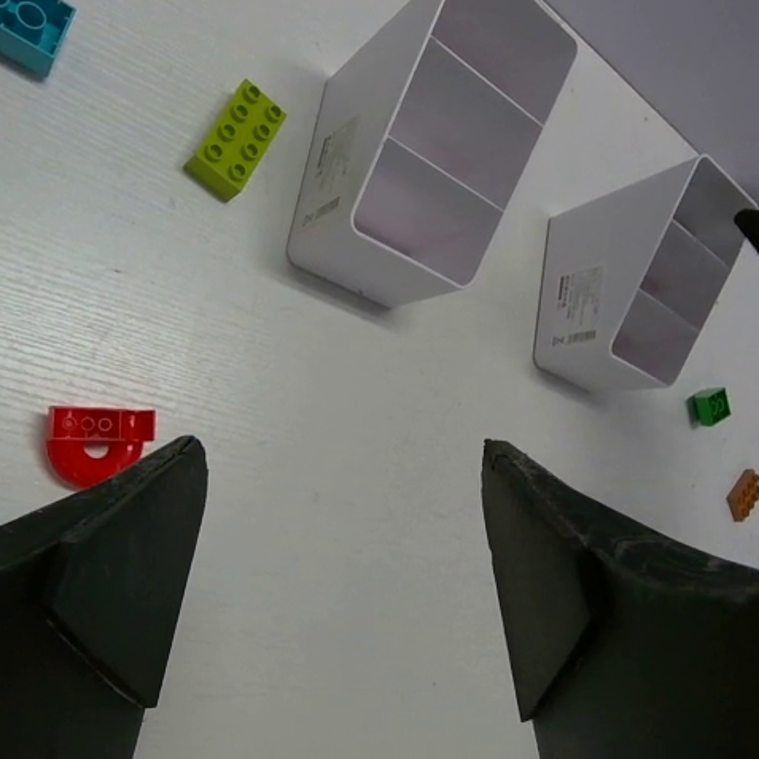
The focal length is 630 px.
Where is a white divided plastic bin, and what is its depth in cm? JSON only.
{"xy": [433, 115], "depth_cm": 37.5}
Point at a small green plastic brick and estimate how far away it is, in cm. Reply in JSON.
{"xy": [245, 129], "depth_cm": 36.0}
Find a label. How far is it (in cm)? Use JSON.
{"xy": [578, 298], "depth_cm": 49.8}
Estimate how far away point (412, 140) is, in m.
0.399
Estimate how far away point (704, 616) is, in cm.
5.0
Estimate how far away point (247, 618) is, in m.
0.349
